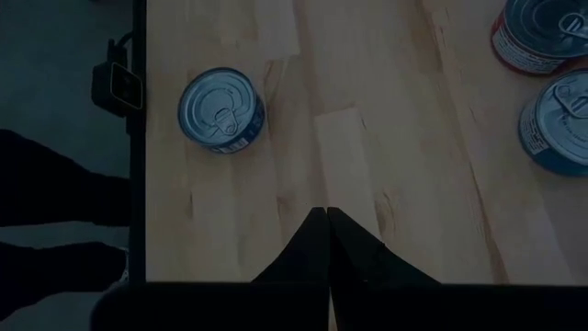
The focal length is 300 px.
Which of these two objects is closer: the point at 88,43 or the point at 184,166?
the point at 184,166

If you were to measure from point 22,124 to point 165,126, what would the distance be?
67.47 inches

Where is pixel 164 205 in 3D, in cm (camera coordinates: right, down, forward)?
(-14.2, 4.0, 32.0)

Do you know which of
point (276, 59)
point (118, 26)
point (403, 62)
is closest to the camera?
point (403, 62)

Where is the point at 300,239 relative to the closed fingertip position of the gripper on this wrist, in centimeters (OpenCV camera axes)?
(-1.0, 0.0, -3.3)

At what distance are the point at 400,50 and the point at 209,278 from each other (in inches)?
11.86

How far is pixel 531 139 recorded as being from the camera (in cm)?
24.9

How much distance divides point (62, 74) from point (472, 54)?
1.913 m

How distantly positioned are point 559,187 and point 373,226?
0.521ft

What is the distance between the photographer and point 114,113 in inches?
13.10

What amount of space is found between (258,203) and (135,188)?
14.6cm

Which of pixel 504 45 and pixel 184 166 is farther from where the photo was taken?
pixel 184 166

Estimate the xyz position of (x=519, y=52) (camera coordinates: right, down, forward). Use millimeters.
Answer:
(197, -101, 261)

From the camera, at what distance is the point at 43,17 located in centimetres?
169.5

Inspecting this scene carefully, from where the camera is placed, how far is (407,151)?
283 millimetres

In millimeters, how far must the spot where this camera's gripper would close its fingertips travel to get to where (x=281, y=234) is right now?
186

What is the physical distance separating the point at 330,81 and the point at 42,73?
6.308ft

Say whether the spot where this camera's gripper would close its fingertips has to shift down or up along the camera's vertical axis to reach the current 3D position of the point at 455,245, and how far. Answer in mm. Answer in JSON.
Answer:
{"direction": "down", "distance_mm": 48}

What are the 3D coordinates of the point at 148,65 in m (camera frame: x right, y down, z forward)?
(-0.186, -0.128, 0.371)

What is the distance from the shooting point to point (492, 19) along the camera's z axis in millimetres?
298

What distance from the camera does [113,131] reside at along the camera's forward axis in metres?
1.377

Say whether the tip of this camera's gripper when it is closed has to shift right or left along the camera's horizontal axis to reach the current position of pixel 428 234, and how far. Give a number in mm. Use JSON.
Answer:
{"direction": "right", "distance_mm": 105}

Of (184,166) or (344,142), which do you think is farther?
(184,166)

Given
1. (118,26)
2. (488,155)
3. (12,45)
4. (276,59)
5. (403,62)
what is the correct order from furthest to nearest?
1. (12,45)
2. (118,26)
3. (276,59)
4. (403,62)
5. (488,155)

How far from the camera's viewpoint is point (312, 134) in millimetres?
307

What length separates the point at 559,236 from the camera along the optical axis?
24.2cm

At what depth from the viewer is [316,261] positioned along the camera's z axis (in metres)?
0.065
